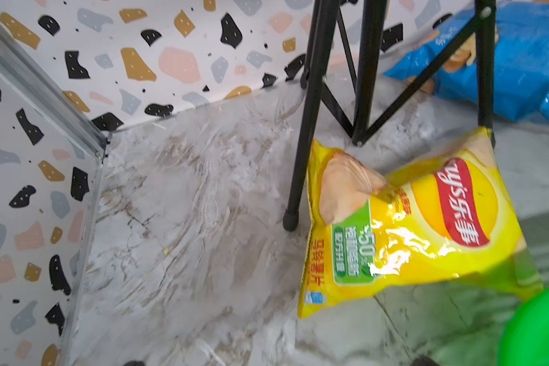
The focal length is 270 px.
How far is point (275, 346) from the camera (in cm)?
26.3
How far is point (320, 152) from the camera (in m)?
0.250
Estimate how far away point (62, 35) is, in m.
0.350
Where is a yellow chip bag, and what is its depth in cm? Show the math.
Position in the image: (425, 225)
Endpoints: (310, 228), (514, 212)
Apparent size = √((514 - 310)² + (228 - 212)²) = 205 px
Real size ≈ 16.3 cm
Distance = focal length · real size / apparent size = 270 · 16.3 / 205 = 21.5 cm
